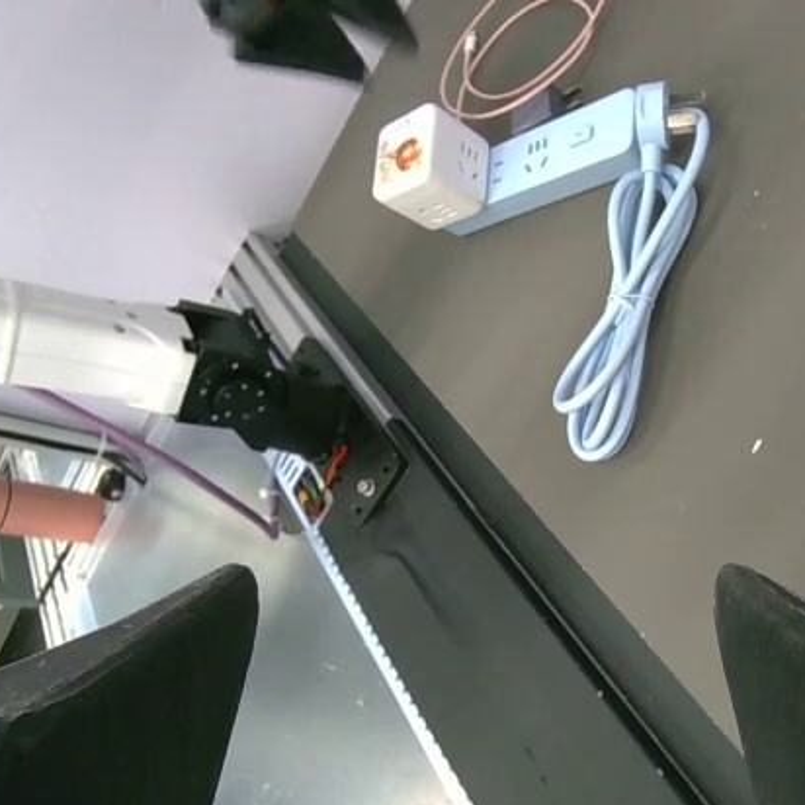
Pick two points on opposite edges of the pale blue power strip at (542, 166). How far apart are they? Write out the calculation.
Real size ≈ 5.1 cm
Edge pixels: (528, 131), (557, 200)
Apparent size = sqrt((557 - 528)^2 + (200 - 131)^2) = 75 px
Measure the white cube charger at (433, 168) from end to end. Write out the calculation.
Real size ≈ 8.2 cm
Edge pixels: (380, 137), (485, 200)
Apparent size = sqrt((485 - 380)^2 + (200 - 137)^2) = 122 px
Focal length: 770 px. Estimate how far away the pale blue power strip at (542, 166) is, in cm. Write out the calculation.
Depth = focal length * real size / apparent size = 770 * 5.1 / 75 = 52.4 cm
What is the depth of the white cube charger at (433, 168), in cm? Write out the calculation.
Depth = focal length * real size / apparent size = 770 * 8.2 / 122 = 51.8 cm
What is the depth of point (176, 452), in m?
0.829
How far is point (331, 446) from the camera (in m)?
0.611
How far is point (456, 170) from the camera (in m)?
0.501
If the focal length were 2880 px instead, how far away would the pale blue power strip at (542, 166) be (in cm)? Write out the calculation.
Depth = focal length * real size / apparent size = 2880 * 5.1 / 75 = 195.8 cm
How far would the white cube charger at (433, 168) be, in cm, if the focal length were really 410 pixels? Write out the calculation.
Depth = focal length * real size / apparent size = 410 * 8.2 / 122 = 27.6 cm
